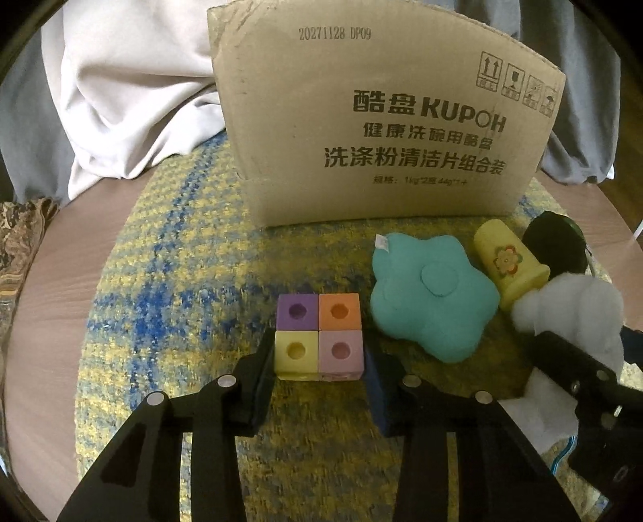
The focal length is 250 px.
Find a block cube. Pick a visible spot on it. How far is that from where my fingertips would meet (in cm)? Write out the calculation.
Where the fingertips would meet: at (317, 336), depth ~ 13.1 cm
Block cube: at (338, 308), depth ~ 11.8 cm
Ahead = object depth - fingertip depth = 11.8 - 13.1 = -1.3 cm
Right of the fingertips ~ 1.0 cm
Down from the fingertips ~ -1.7 cm
Distance = sqrt(ahead**2 + right**2 + down**2) = sqrt((-1.3)**2 + 1.0**2 + (-1.7)**2) = 2.4 cm
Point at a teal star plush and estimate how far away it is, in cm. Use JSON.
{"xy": [429, 298], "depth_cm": 11.3}
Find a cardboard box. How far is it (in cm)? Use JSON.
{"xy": [358, 107], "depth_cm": 10.4}
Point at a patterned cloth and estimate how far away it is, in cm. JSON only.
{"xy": [193, 281], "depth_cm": 15.4}
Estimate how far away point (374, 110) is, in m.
0.105
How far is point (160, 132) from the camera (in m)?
0.261
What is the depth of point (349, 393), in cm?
11.0
